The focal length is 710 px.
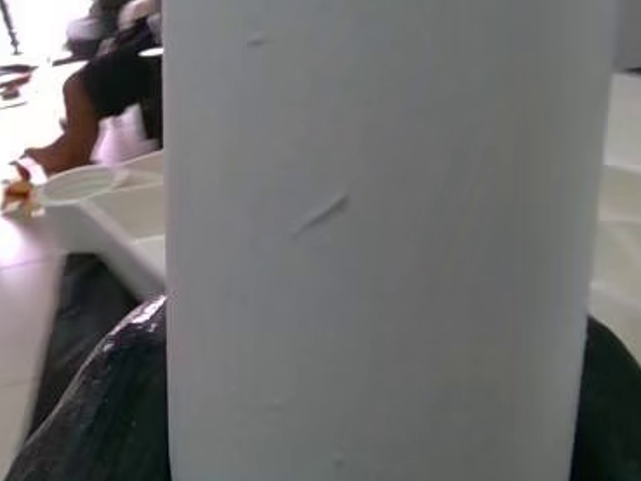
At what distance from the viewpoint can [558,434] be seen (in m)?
0.06

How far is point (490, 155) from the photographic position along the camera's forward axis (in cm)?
5.5

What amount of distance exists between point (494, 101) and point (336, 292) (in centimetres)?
1.9

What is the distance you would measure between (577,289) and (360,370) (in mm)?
20

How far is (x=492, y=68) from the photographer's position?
55mm

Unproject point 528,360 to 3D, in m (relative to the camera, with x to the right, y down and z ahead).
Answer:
(0.017, 0.010, 0.058)

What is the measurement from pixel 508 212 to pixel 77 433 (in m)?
0.04

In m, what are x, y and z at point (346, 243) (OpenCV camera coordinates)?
(0.002, 0.000, 0.054)

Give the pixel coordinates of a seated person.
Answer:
[110,73]

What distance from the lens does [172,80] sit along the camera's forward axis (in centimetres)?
6.0

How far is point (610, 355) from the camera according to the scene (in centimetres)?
6.7

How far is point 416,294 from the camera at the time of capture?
0.06 meters

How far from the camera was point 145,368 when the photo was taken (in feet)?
0.21

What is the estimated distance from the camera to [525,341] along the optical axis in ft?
0.19
